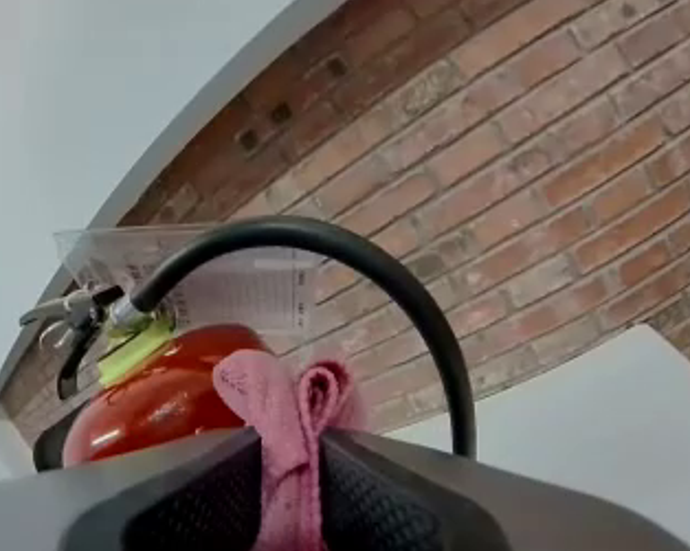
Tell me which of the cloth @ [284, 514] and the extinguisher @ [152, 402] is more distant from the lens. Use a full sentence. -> In this photo, of the cloth @ [284, 514] and the extinguisher @ [152, 402], the more distant one is the extinguisher.
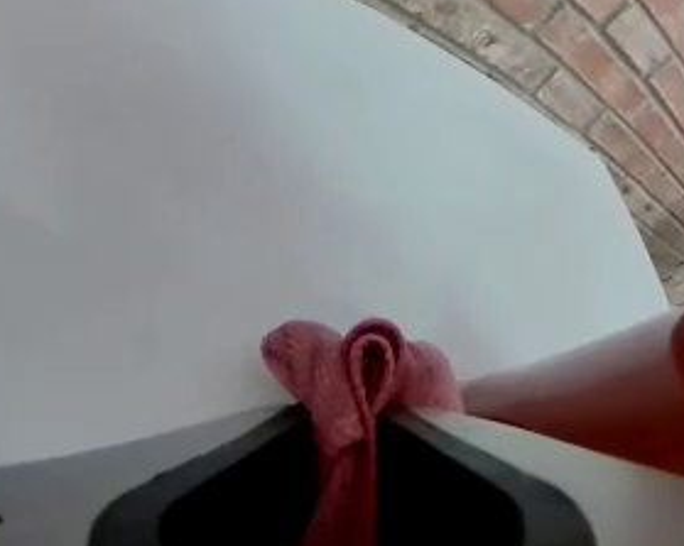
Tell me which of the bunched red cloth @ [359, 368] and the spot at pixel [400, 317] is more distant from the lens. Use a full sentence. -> In this photo, of the bunched red cloth @ [359, 368] and the spot at pixel [400, 317], the more distant one is the spot at pixel [400, 317].
